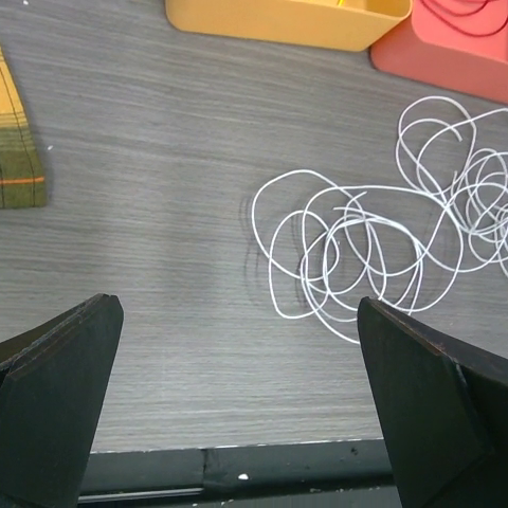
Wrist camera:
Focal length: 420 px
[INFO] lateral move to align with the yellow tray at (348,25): 0.084 metres to the right.
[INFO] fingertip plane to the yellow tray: 0.258 metres.
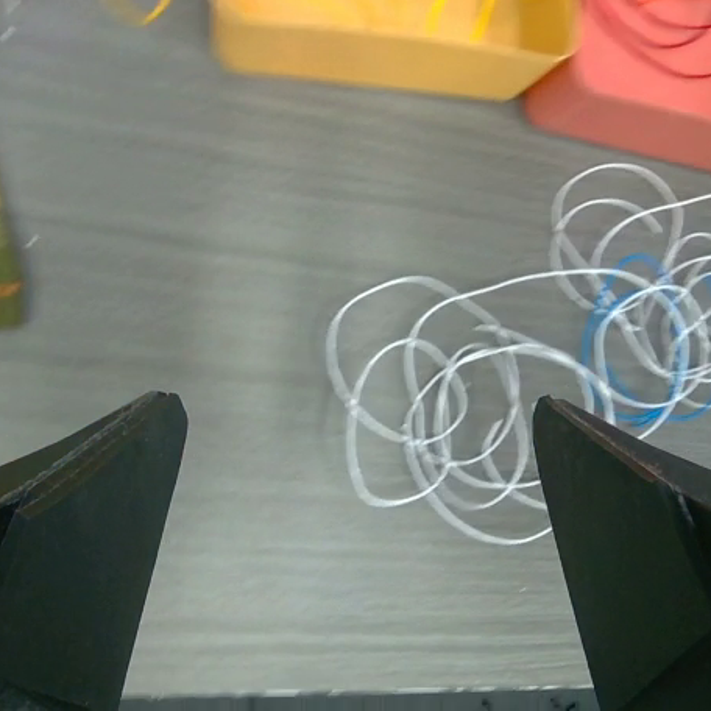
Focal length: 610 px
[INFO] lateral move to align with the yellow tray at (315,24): 0.020 metres to the left.
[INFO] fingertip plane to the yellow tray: 0.204 metres.
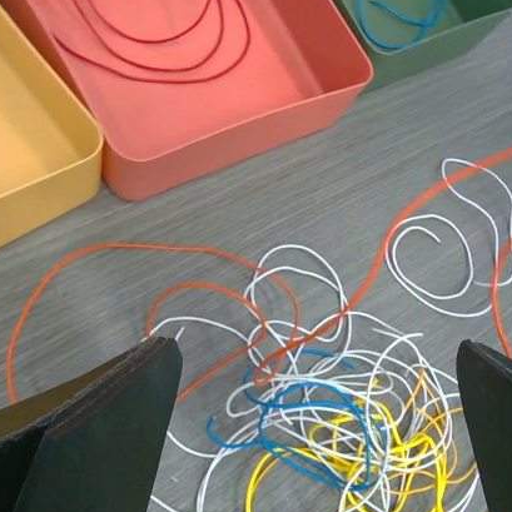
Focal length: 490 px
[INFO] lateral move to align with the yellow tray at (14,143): 0.177 metres to the left.
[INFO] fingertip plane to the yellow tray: 0.166 metres.
